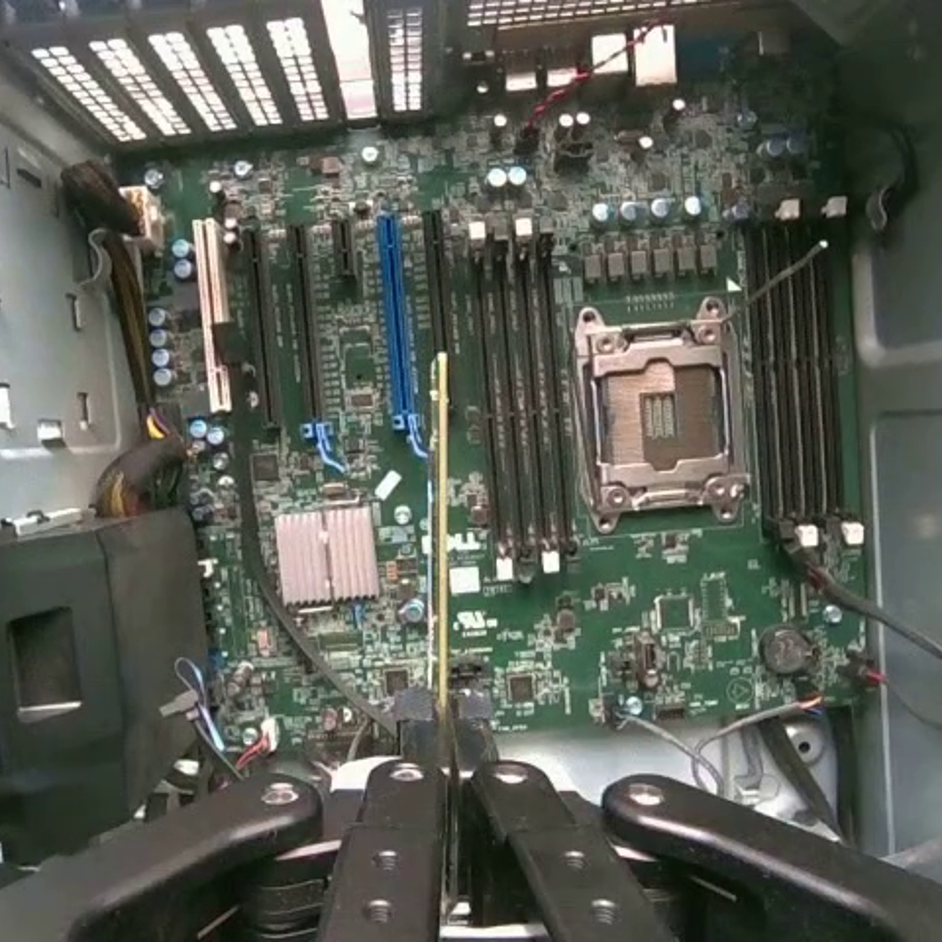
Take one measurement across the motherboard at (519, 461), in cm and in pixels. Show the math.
True size ≈ 29.0 cm
Edge pixels: (478, 102), (551, 728)
Size in the image = √((551 − 478)² + (728 − 102)²) = 630 px
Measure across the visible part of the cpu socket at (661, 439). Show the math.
True size ≈ 8.3 cm
Edge pixels: (652, 325), (667, 507)
Size in the image = √((667 − 652)² + (507 − 325)²) = 183 px
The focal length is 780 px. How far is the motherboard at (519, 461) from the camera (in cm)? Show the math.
Distance = focal length × true size ÷ size in the image = 780 × 29.0 ÷ 630 = 35.9 cm
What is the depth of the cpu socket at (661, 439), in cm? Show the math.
Distance = focal length × true size ÷ size in the image = 780 × 8.3 ÷ 183 = 35.4 cm
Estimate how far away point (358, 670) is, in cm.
36.5
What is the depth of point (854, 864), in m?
0.085
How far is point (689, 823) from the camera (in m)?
0.094
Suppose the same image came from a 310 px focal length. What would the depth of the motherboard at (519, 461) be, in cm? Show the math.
Distance = focal length × true size ÷ size in the image = 310 × 29.0 ÷ 630 = 14.3 cm
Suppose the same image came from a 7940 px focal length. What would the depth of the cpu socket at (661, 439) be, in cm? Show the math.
Distance = focal length × true size ÷ size in the image = 7940 × 8.3 ÷ 183 = 360.1 cm
